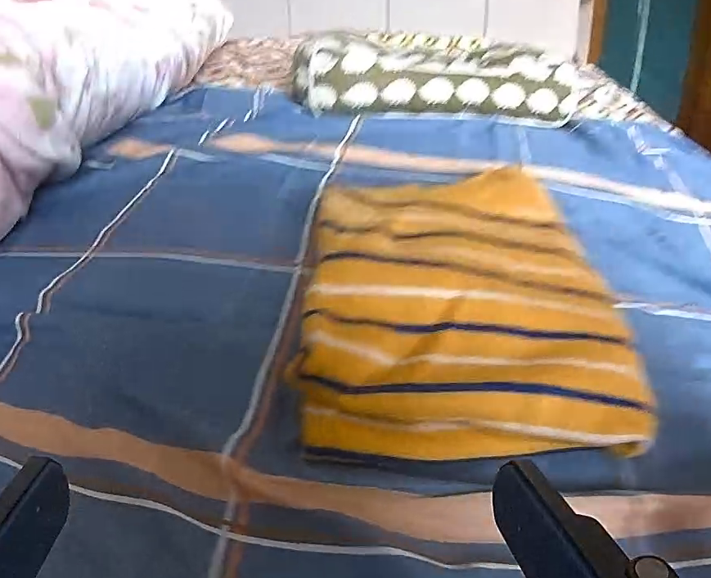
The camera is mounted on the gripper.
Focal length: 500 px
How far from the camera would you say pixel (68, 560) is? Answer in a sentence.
The distance between the lens and pixel (68, 560) is 17.7 centimeters.
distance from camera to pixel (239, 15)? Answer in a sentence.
The camera sees pixel (239, 15) at a depth of 193.5 centimeters.
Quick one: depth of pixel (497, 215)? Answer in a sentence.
The z-distance from the camera to pixel (497, 215) is 35.7 centimeters.
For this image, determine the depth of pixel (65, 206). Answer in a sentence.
The z-distance from the camera to pixel (65, 206) is 45.7 centimeters.
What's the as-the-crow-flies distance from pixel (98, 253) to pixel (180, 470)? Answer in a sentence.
The real-world distance between pixel (98, 253) and pixel (180, 470) is approximately 23.7 centimeters.
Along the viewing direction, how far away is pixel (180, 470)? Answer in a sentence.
Pixel (180, 470) lies at roughly 22.9 centimeters from the camera.
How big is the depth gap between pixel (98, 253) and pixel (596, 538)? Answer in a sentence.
Taking pixel (596, 538) as the reference, pixel (98, 253) is farther away by 30.7 centimeters.
